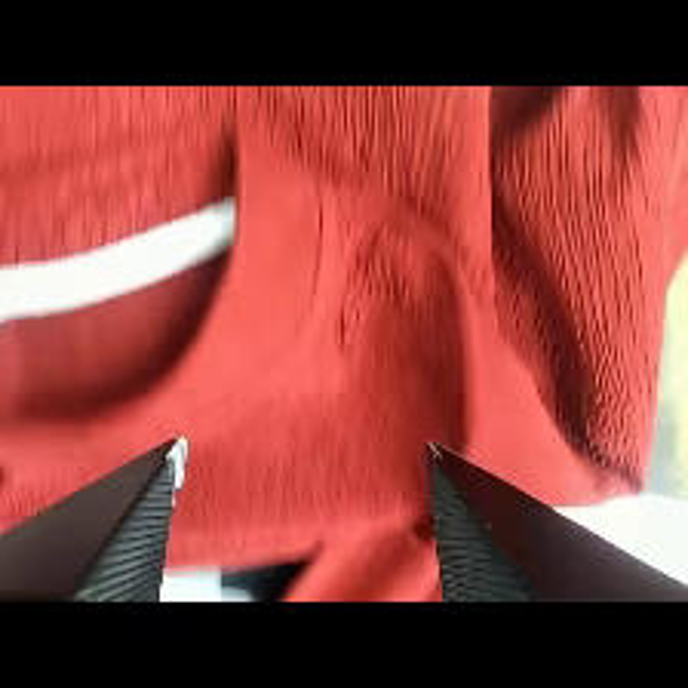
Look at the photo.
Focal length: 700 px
Comparing how far pixel <161, 305> and pixel <631, 523> are from the camera, the farther is pixel <631, 523>.
Pixel <646, 535> lies at roughly 31.6 cm from the camera.
The 3D distance between pixel <631, 523> and pixel <379, 382> comes to 15.2 cm.
The camera is separated from pixel <683, 419> by 28.7 cm.
